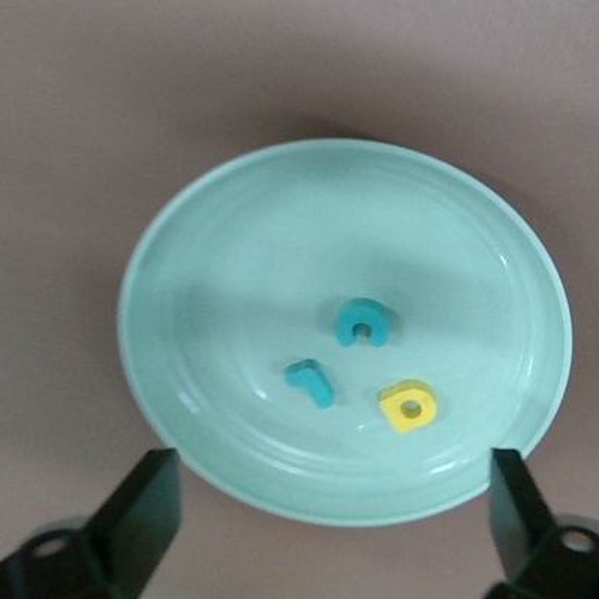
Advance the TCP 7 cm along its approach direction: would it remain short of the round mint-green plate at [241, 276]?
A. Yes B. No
A

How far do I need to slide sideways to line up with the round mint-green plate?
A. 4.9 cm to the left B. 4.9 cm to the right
A

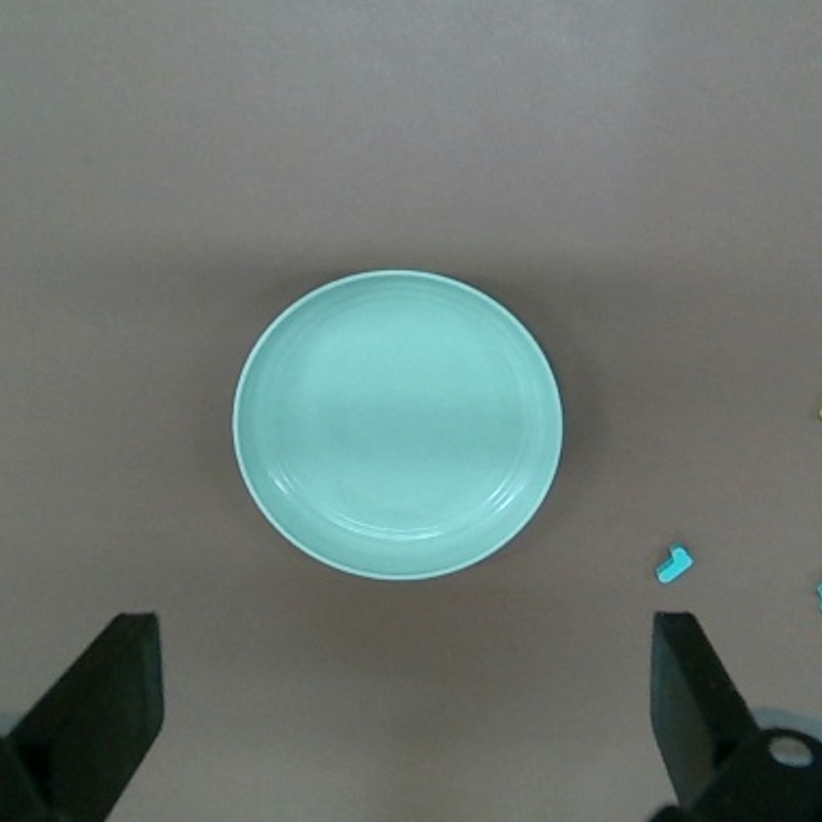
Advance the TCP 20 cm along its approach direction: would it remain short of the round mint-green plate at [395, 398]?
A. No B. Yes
B

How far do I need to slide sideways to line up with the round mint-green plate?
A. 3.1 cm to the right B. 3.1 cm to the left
B

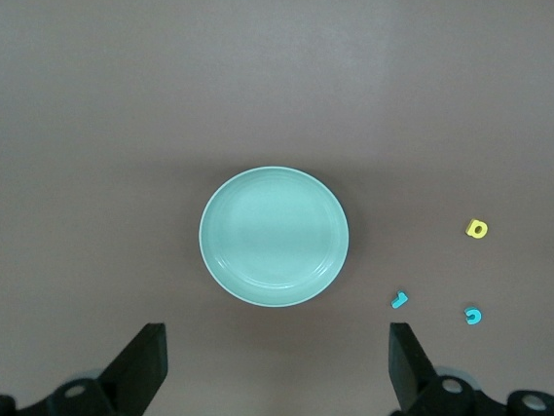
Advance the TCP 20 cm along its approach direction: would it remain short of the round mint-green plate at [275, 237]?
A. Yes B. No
A

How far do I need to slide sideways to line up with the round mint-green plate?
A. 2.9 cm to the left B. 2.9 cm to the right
A

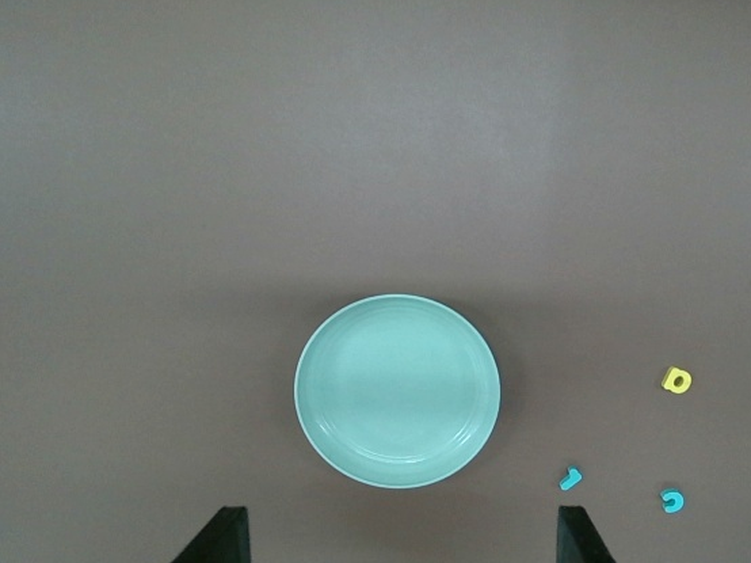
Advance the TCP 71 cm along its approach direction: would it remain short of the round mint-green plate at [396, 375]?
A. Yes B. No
B

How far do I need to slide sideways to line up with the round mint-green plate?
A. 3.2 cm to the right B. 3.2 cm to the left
B

